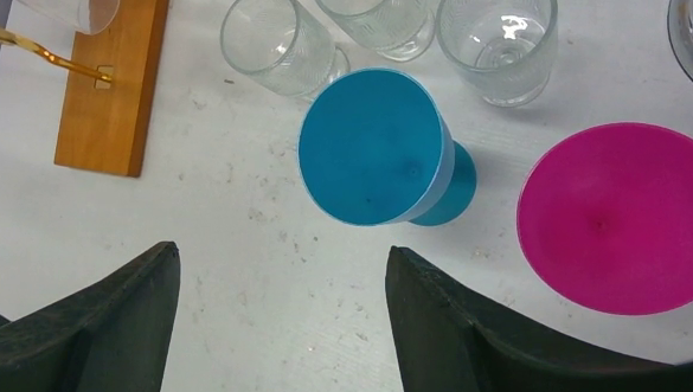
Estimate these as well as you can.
how far away is point 129,387 from point 358,51
(in inches)
=> Best guess: 15.9 inches.
Estimate how far from the lens point 620,85 is. (in inches)
=> It's roughly 15.2 inches from the lens.
Distance of point 319,75 from camera < 9 inches? (Y/N)
=> N
From the camera, how far is point 358,51? (in inches)
=> I'd estimate 18.2 inches.
How far does point 129,387 lie from the point of view of this shot? (in inches)
=> About 3.9 inches.
